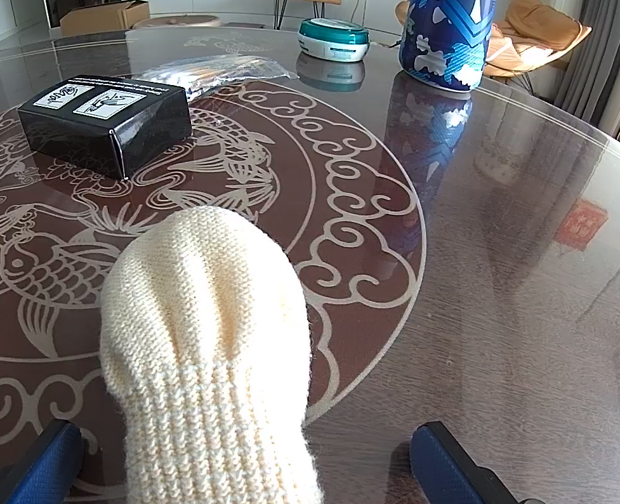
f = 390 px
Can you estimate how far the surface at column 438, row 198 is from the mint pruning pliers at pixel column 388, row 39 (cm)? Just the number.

not found

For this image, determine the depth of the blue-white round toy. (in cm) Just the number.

no blue-white round toy in view

In this picture, how far from the camera is the surface at column 532, row 411 (cm)? Just the number.

12.6

What is the depth value of the surface at column 221, row 35 (cm)? Just the number.

41.8

